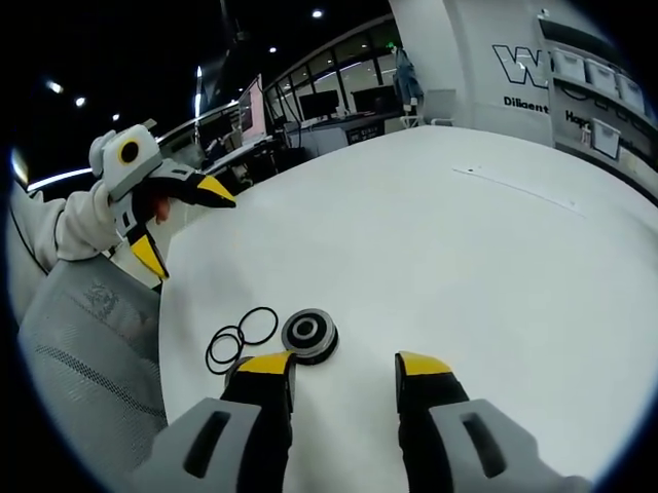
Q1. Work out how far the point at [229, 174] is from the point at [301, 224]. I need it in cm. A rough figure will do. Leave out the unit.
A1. 357

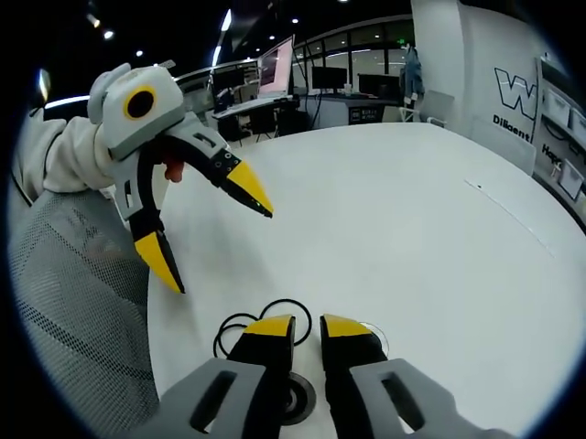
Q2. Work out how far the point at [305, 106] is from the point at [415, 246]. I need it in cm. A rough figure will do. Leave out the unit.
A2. 263

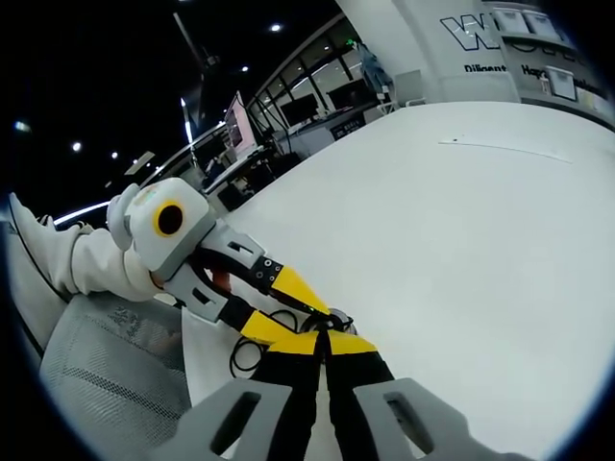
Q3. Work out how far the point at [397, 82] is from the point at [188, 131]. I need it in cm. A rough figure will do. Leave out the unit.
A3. 450

